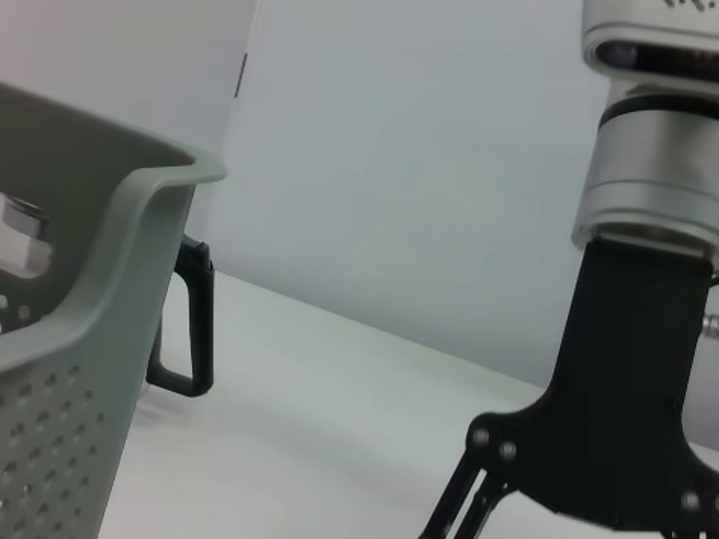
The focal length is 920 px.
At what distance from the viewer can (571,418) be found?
325 mm

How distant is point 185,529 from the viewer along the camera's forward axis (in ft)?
1.45

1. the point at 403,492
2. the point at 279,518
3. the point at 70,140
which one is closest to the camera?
the point at 70,140

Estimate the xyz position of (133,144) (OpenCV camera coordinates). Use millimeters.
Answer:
(-75, -41, 306)

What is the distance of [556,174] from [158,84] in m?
0.37

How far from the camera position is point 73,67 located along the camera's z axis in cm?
64.4

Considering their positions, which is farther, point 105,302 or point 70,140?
point 70,140

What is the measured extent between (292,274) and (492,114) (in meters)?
0.25

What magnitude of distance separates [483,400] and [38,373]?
0.58 m

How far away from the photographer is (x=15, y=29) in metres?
0.58

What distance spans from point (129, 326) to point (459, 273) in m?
0.66

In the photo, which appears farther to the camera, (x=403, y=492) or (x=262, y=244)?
(x=262, y=244)

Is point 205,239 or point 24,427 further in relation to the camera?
point 205,239

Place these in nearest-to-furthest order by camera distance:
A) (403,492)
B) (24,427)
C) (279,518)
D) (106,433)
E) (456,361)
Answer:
(24,427) < (106,433) < (279,518) < (403,492) < (456,361)

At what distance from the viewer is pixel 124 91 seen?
71.5 centimetres

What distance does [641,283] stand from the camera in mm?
320

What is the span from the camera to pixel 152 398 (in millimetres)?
575

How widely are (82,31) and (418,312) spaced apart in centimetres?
42.1

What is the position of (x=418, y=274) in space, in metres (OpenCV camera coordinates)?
(0.058, 0.005, 0.903)

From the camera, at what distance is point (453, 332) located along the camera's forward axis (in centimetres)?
90.6

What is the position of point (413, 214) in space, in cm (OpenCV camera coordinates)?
(5.3, -5.3, 89.3)

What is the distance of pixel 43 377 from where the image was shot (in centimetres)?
21.8

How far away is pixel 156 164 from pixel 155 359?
11.35 inches
